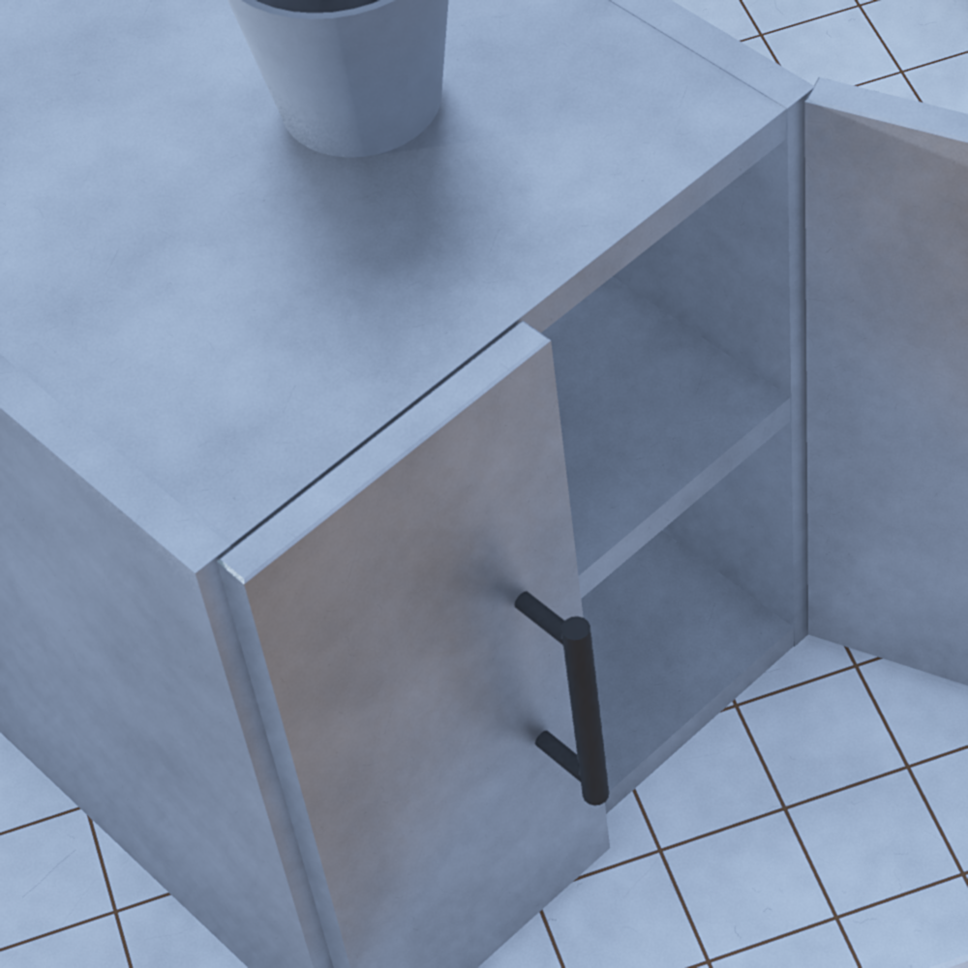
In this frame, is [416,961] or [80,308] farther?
[416,961]

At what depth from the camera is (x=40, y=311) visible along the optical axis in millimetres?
981

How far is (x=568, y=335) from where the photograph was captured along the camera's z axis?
117.0 centimetres

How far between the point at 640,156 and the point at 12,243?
0.763 feet

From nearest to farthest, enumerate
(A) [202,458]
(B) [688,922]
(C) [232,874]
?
(A) [202,458] → (C) [232,874] → (B) [688,922]

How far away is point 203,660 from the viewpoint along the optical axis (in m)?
0.955

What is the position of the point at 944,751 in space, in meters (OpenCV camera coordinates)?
(0.208, 0.121, 1.233)

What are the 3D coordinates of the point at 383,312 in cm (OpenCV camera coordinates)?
(-3.5, -6.1, 96.4)

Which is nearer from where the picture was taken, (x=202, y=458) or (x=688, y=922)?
(x=202, y=458)

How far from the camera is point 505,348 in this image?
3.110ft

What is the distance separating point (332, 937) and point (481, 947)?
10.5 centimetres

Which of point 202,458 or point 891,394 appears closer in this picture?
point 202,458

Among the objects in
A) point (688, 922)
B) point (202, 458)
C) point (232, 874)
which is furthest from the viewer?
point (688, 922)

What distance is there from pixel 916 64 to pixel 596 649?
435mm

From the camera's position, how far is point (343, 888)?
105.8cm

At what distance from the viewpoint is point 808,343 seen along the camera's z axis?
1.115 meters

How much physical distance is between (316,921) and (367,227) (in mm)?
285

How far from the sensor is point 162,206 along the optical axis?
3.306ft

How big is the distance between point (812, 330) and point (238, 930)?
1.157ft

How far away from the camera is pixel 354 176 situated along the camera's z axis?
1.008 metres

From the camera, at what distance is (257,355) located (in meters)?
0.957

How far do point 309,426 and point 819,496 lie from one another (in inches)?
12.98

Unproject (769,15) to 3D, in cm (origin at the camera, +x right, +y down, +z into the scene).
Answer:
(16.1, -26.5, 154.7)
